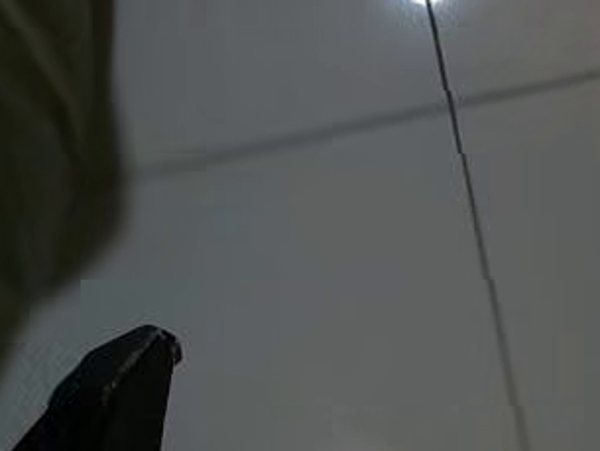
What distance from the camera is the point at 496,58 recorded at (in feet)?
2.044

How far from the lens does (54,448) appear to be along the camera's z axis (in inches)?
3.22

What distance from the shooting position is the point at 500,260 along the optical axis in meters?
0.685

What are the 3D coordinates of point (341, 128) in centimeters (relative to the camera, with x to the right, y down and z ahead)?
(3.5, -8.1, 67.0)

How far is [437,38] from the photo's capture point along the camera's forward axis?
62.5 cm

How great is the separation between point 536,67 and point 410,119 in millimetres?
107

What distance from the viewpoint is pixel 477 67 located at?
0.628 metres

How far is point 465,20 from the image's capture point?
2.023 feet

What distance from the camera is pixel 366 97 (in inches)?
25.81

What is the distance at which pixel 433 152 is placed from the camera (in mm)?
659

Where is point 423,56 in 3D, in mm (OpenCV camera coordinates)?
(98, -135, 632)

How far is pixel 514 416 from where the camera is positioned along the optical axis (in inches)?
29.89

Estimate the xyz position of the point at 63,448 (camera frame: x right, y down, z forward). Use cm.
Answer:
(-2.4, 2.3, 8.2)
